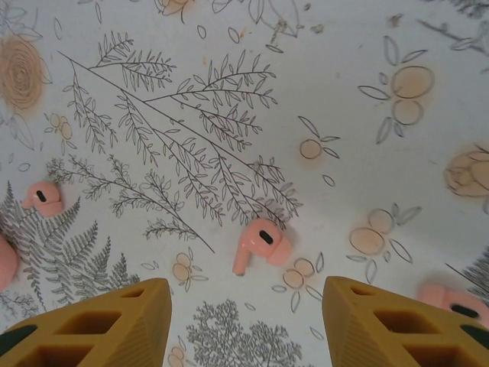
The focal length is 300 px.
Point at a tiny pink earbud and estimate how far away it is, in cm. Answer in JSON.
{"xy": [43, 196], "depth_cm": 17.6}
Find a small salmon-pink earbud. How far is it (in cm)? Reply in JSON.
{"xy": [262, 240], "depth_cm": 12.4}
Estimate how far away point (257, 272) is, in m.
0.143
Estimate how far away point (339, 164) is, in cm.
11.9
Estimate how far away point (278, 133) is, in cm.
12.6
